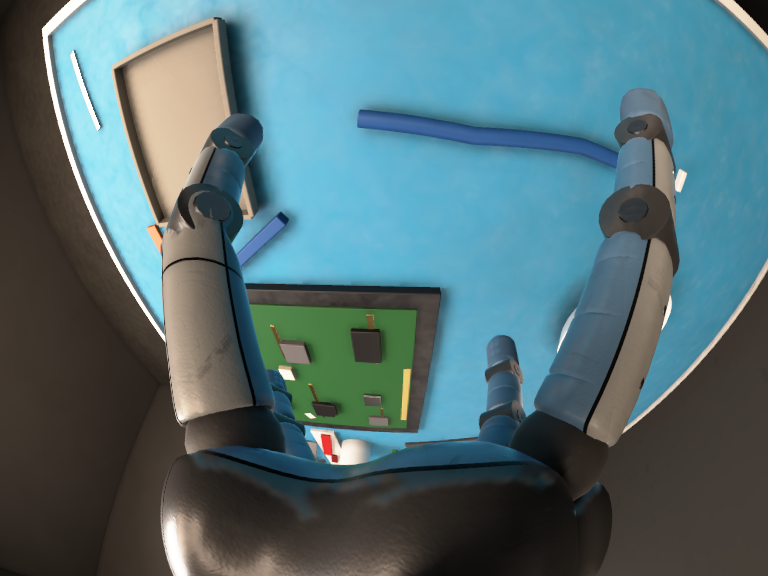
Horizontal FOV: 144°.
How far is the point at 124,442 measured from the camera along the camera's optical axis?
1865mm

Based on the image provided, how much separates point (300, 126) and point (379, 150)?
3.92 inches

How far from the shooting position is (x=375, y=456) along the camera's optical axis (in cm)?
106.8

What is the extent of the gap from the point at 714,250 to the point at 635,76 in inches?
16.97

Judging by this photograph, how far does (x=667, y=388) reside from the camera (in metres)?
0.722

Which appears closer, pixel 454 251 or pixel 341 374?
pixel 454 251

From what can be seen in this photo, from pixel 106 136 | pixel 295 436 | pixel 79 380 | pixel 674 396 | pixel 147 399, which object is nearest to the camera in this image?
pixel 295 436

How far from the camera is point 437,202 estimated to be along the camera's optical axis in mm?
379

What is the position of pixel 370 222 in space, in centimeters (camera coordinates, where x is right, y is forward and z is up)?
(-1.8, 40.5, 8.8)

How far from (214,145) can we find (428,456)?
3.64 inches

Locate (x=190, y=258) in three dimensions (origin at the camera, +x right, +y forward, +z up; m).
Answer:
(-0.038, 0.052, 0.006)

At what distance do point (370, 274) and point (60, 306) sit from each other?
8.416 ft

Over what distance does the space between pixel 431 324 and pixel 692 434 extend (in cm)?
121.9

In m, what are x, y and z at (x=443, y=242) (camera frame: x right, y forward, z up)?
(0.083, 0.419, 0.063)

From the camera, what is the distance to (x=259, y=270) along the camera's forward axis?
1.550 ft

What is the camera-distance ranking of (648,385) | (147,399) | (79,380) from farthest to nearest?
(147,399), (79,380), (648,385)

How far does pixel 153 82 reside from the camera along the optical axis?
0.254 m

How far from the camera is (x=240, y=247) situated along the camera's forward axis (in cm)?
44.3

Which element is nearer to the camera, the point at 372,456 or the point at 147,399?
the point at 372,456

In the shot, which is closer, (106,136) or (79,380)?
(106,136)

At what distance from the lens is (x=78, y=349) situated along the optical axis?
1.525 m

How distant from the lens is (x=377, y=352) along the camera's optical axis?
1.771 feet

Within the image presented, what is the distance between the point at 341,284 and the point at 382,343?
13.4 cm
